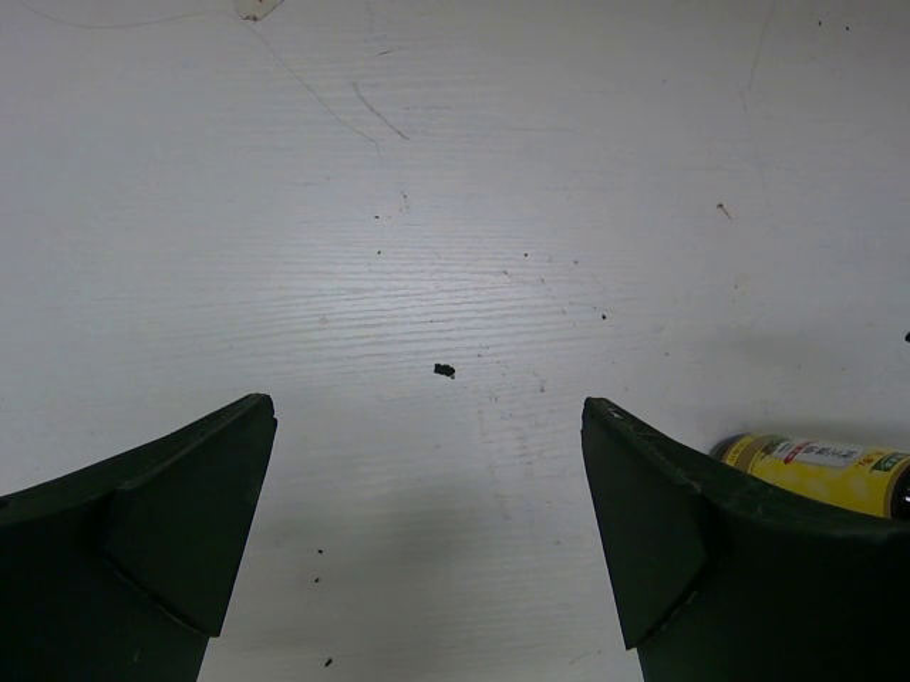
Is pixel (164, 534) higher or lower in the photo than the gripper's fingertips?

lower

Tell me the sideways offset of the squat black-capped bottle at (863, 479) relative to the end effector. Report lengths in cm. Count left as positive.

-15.2

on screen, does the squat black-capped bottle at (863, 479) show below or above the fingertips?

below

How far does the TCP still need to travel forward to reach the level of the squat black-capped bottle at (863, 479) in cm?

0.5

